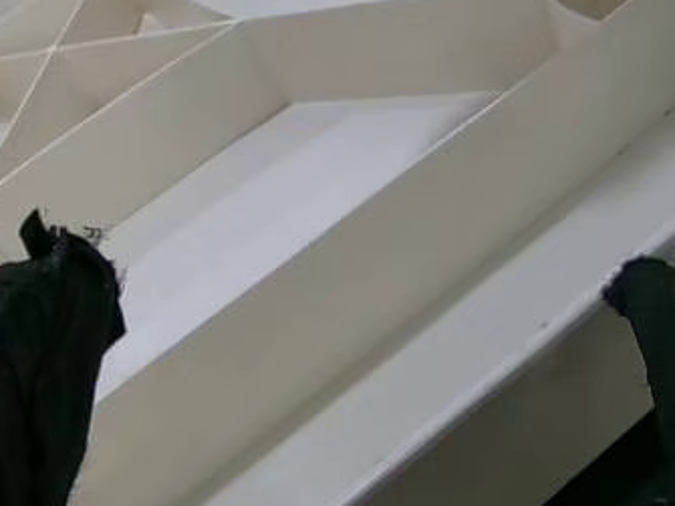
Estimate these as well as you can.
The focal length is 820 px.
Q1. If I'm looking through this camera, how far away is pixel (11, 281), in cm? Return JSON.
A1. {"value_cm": 8.3}

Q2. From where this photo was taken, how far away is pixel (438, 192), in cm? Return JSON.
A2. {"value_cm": 14.7}

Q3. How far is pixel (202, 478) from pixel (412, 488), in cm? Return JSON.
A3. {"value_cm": 5.9}

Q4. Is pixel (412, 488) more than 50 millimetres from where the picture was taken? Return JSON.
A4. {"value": true}

